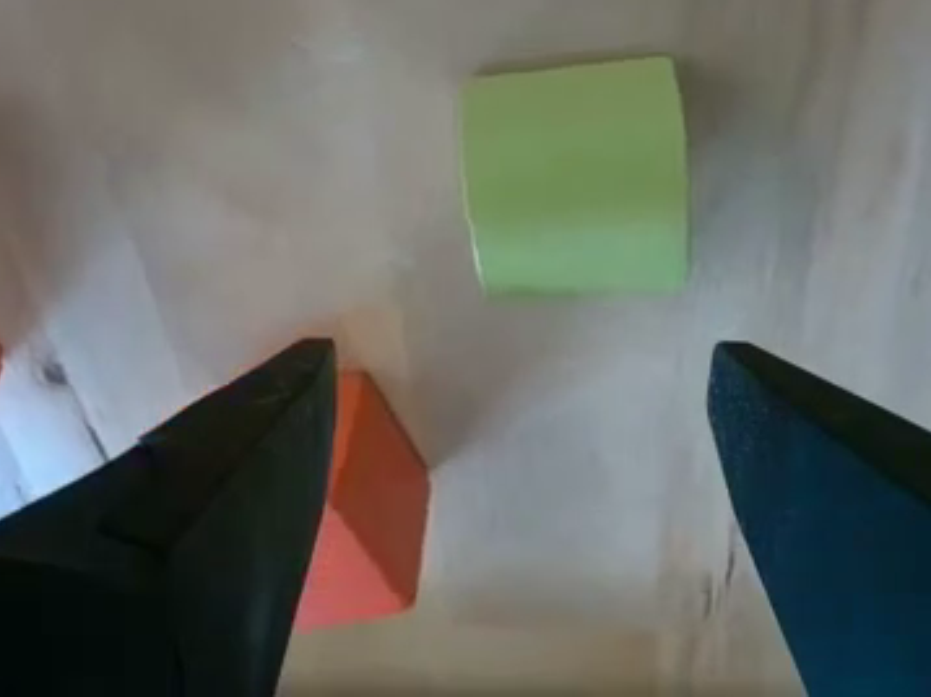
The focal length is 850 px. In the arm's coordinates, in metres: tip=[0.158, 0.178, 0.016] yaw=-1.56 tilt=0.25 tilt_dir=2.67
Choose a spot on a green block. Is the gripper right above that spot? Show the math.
Green block: at (576, 149)
Spot straight below the gripper: (549, 252)
Gap right in the picture ≈ 0.002 m
Gap up in the picture ≈ 0.028 m
Picture right, in the arm's axes = (cos(yaw), sin(yaw)) = (cos(-1.56), sin(-1.56)) = (0.011, -1.000)
Picture up, in the arm's axes = (-sin(yaw), cos(yaw)) = (1.000, 0.011)
Move = gap right · picture right + gap up · picture up = 0.002 · (0.011, -1.000) + 0.028 · (1.000, 0.011) = (0.028, -0.002) m
Target = tip + move = (0.158, 0.178) + (0.028, -0.002) = (0.186, 0.176) m
Length of the move = √(0.028² + (-0.002)²) = 0.028 m
Lined up (within 0.02 m)? 0.028 ≥ 0.02, so no
